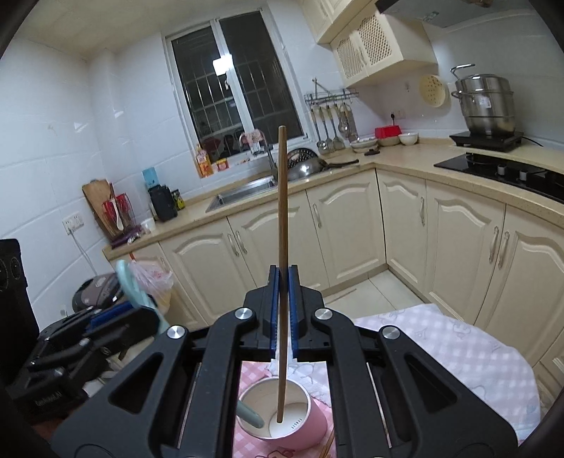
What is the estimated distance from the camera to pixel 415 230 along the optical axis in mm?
950

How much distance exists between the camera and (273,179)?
1.51 meters

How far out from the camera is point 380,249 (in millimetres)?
1337

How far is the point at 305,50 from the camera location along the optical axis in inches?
54.17

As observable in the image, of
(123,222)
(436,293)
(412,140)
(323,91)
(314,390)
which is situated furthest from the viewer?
(323,91)

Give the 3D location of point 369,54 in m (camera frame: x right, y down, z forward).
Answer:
(0.548, -1.040, 1.027)

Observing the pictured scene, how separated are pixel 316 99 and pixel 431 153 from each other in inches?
37.81

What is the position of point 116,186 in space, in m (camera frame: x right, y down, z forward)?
(-1.226, -0.225, 1.232)

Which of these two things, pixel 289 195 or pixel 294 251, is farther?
pixel 294 251

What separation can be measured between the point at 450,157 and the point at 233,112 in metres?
1.51

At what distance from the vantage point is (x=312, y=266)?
1272 mm

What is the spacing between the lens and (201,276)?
116.8 cm

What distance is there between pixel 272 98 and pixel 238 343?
1.79 metres

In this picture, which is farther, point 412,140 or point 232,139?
point 232,139

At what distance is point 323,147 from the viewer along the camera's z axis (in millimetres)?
1623

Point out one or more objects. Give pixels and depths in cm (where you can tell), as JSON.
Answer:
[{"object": "pink checked cloth", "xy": [440, 345], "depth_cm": 22.7}, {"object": "knife handle", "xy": [251, 415]}, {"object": "pink cup", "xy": [302, 435]}]

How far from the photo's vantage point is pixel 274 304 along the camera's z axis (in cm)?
8.2

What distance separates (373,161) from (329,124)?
0.63m
